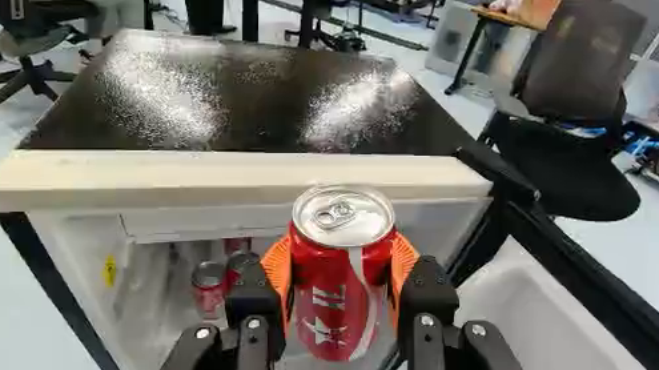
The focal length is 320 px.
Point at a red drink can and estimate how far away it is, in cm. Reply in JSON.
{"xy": [342, 260], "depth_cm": 16.1}
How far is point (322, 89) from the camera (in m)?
0.447
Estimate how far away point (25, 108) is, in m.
1.605
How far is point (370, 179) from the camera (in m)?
0.297
